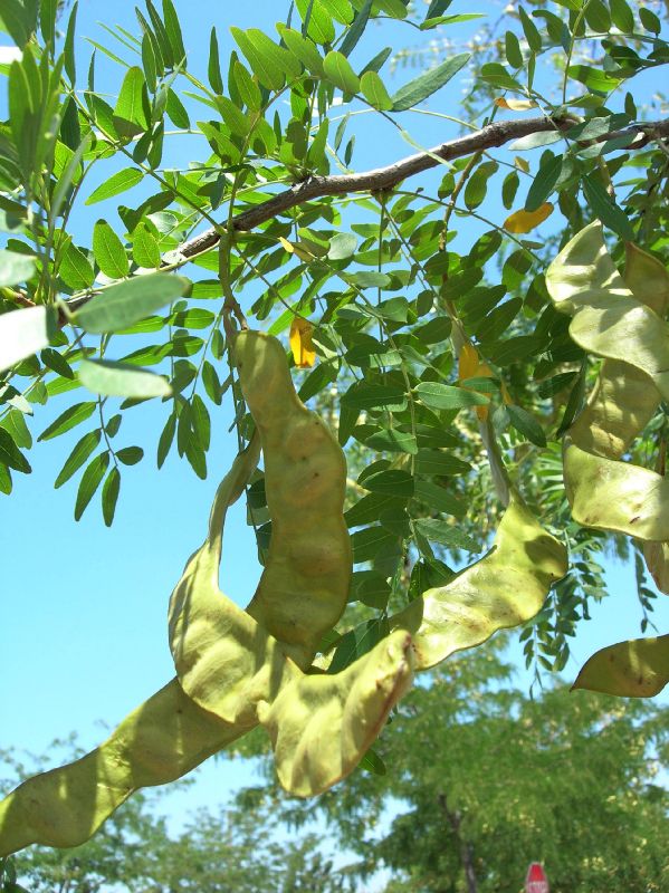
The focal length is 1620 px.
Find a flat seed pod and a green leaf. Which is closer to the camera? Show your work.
Flat seed pod: pixel (295, 502), depth ≈ 55.0 cm
Green leaf: pixel (130, 301), depth ≈ 43.4 cm
Comparison: 43.4 < 55.0
Answer: green leaf
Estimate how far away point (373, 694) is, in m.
0.45
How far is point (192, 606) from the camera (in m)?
0.53
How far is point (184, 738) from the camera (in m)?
0.54
